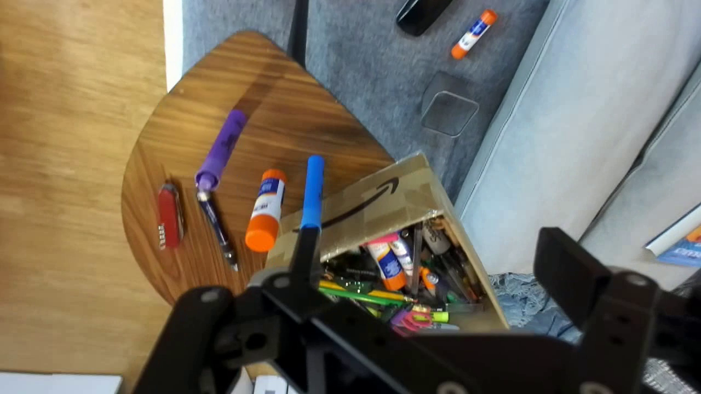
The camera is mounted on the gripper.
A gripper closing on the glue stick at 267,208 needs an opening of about 0.026 m.
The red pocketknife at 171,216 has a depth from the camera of 0.449 m.
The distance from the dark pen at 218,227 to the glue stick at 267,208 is 0.131 m.
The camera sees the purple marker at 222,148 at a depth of 0.341 m.
